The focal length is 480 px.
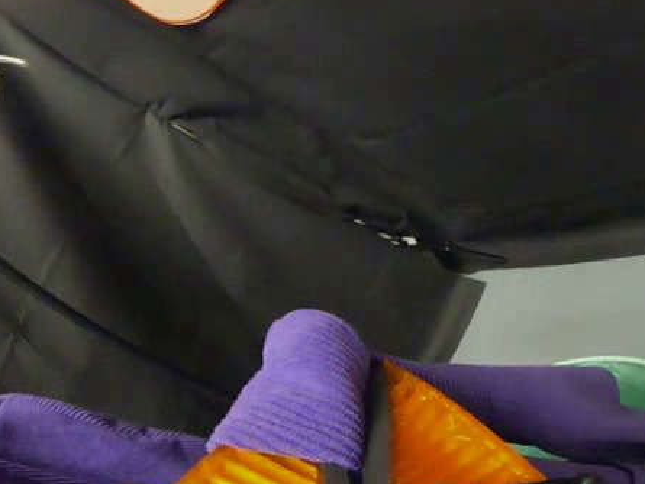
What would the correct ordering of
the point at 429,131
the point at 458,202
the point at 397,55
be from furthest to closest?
the point at 458,202, the point at 429,131, the point at 397,55

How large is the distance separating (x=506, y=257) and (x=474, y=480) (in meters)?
1.143

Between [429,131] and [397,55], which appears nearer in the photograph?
[397,55]

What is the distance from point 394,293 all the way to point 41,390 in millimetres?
916

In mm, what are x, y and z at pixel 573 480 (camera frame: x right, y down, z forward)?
(50, 59, 74)

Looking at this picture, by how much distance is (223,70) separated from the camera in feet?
2.698

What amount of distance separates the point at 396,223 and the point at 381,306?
0.809ft

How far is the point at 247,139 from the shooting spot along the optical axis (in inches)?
39.71

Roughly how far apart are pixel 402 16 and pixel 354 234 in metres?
0.662

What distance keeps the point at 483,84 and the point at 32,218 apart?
96.7cm

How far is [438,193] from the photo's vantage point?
0.972 m

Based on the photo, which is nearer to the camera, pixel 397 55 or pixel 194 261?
pixel 397 55

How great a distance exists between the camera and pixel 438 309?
1255mm

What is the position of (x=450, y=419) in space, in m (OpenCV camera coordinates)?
(0.033, 0.056, 0.115)

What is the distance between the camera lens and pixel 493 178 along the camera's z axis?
2.864 ft

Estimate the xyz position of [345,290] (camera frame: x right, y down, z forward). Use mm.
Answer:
(56, 138, 1136)

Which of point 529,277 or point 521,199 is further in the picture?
point 529,277

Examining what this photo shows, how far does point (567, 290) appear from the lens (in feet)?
3.461

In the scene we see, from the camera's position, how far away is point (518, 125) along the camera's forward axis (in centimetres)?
72.0

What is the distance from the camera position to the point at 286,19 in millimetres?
670

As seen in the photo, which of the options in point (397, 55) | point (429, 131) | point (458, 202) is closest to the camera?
point (397, 55)

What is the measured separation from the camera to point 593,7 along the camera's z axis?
46.9cm

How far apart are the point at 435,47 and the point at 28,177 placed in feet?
2.980
